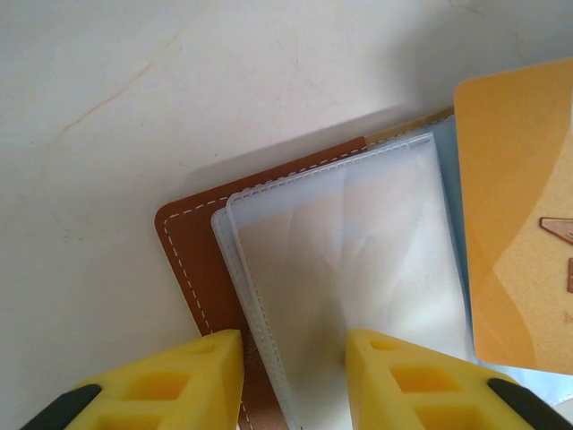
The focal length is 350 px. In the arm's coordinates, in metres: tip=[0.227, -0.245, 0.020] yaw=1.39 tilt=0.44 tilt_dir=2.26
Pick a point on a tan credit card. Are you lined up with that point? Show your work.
Tan credit card: at (514, 121)
Where the gripper would land: (292, 345)
Offset right in the picture ≈ 0.045 m
Offset up in the picture ≈ 0.056 m
Picture right, in the arm's axes = (cos(yaw), sin(yaw)) = (cos(1.39), sin(1.39)) = (0.180, 0.984)
Picture up, in the arm's axes = (-sin(yaw), cos(yaw)) = (-0.984, 0.180)
Move = offset right * picture right + offset up * picture up = 0.045 * (0.180, 0.984) + 0.056 * (-0.984, 0.180) = (-0.047, 0.054) m
Target = tip + move = (0.227, -0.245) + (-0.047, 0.054) = (0.180, -0.191) m
Length of the move = sqrt((-0.047)^2 + 0.054^2) = 0.072 m
Lined up (within 0.02 m)? 0.072 >= 0.02, so no
